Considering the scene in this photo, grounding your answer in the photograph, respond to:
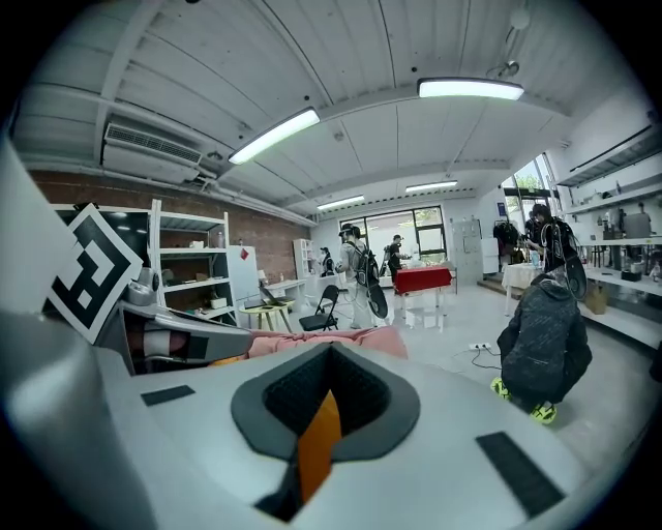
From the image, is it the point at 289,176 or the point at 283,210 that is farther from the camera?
the point at 283,210

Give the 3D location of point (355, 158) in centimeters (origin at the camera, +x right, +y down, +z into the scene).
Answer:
(41.8, -197.4, 250.7)

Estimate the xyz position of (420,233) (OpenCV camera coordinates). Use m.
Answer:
(2.552, -0.985, 4.146)

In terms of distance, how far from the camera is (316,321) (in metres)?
1.761

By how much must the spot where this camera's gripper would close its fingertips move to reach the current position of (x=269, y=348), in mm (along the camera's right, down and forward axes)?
(-197, 209, 350)

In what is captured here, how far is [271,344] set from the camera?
46.7 cm

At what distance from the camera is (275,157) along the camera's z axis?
2199 mm

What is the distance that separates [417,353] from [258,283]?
262.2cm

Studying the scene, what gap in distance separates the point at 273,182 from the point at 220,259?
1.941 m

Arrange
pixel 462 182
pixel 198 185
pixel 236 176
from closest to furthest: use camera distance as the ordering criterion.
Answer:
pixel 198 185
pixel 236 176
pixel 462 182

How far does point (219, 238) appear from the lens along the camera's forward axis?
1.945 m

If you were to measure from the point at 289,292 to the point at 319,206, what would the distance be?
2.248 m

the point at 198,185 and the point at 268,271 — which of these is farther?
the point at 268,271

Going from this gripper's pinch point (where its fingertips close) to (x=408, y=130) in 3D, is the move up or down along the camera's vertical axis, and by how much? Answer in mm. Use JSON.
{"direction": "up", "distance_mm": 2083}

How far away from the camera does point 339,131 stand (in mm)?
1808

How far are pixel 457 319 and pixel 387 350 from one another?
2.482 m

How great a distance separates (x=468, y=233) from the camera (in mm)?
3566

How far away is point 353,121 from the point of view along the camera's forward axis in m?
1.626

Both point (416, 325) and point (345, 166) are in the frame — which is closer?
point (416, 325)

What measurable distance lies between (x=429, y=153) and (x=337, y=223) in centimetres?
305.2

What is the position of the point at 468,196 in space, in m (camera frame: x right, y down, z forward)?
(3.960, -2.082, 3.498)

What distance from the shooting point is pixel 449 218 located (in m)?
3.774

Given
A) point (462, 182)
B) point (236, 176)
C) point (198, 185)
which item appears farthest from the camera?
point (462, 182)

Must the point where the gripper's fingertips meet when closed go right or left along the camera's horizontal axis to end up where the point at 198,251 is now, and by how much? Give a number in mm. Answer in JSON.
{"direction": "left", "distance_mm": 1692}

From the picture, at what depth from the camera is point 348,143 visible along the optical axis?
2072 mm

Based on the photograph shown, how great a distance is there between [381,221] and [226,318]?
4430 millimetres

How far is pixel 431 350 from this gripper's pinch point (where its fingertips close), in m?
1.982
